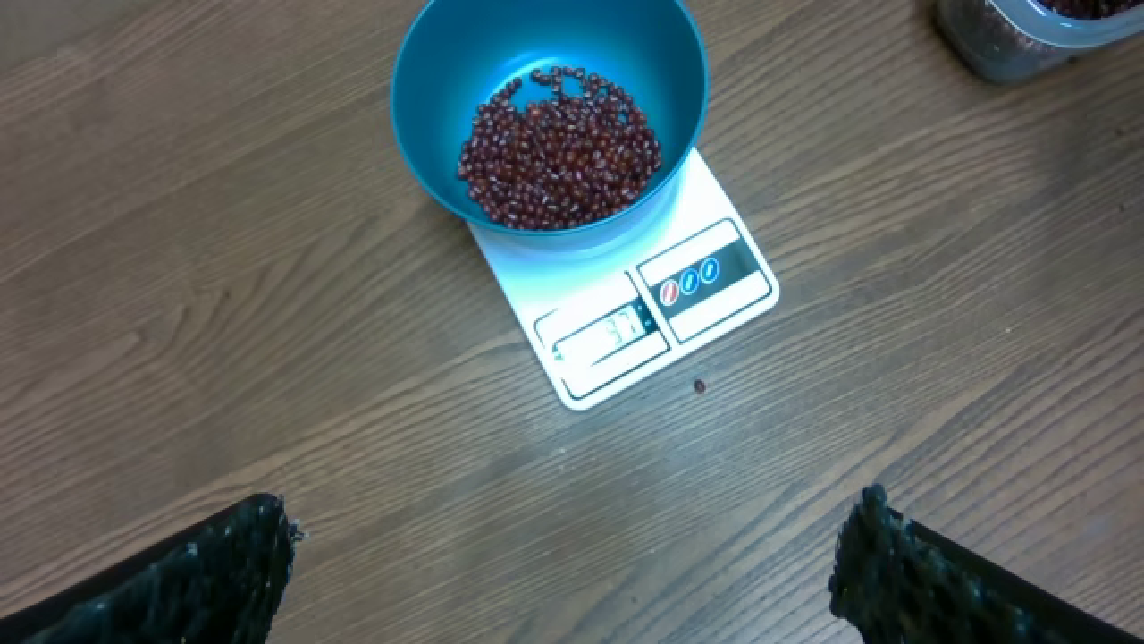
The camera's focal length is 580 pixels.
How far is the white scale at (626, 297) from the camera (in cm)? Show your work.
Physical size: about 15.1 cm
Opposite edges: (521, 322), (734, 209)
Size in the image = sqrt((734 - 521)^2 + (322 - 209)^2) = 241 px
Depth = focal length * physical size / size in the image = 580 * 15.1 / 241 = 36.3 cm
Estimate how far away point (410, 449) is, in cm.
37.2
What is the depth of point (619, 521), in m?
0.354
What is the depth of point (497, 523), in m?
0.359
